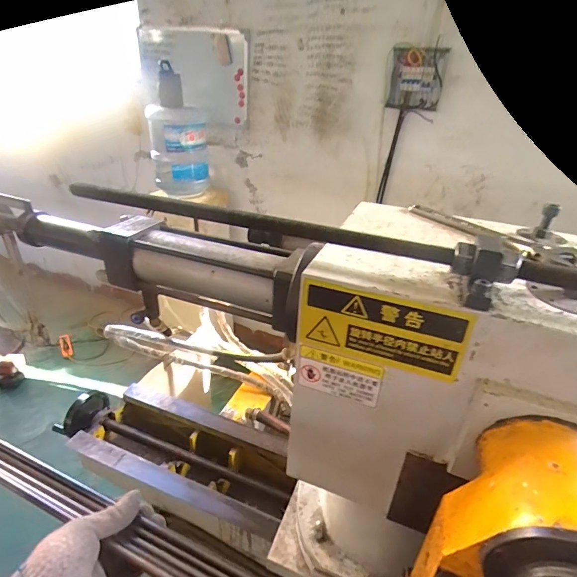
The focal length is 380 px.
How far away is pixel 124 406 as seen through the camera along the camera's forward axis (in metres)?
1.142

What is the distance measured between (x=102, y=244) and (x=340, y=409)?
0.464 meters

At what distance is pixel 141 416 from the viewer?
3.725 ft

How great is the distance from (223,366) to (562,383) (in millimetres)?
1125

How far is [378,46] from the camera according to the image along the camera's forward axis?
1285 millimetres

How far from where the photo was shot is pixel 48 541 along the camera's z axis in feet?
1.231

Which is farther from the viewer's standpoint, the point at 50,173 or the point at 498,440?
the point at 50,173

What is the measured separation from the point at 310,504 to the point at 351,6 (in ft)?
4.768

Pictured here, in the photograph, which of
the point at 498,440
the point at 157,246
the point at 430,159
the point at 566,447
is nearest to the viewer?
the point at 566,447

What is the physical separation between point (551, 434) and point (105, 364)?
2.119m

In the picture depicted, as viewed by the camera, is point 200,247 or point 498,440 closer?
point 498,440

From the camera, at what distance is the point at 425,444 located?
0.509 metres

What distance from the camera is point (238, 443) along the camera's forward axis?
1.065m

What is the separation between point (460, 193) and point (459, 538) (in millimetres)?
1328

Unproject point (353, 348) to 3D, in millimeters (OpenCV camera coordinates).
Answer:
(84, 77, 481)

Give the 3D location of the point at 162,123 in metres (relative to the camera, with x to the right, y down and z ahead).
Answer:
(-0.434, -0.570, 1.300)

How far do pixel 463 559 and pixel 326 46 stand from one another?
4.831 feet

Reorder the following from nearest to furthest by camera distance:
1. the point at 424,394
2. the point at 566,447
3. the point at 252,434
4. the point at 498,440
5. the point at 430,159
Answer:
the point at 566,447
the point at 498,440
the point at 424,394
the point at 252,434
the point at 430,159

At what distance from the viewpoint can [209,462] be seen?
41.23 inches

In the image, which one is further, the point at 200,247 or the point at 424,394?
the point at 200,247

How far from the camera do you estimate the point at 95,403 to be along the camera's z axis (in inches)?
44.40

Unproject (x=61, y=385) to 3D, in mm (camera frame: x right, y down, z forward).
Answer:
(-1171, 502, 1941)

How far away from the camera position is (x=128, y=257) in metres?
0.620
